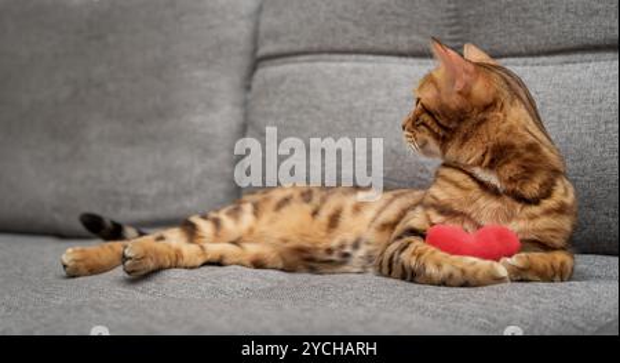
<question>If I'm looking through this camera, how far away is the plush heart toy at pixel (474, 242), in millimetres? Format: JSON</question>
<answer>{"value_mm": 1281}</answer>
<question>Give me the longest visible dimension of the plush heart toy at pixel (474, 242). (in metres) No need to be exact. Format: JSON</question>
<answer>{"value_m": 0.10}</answer>
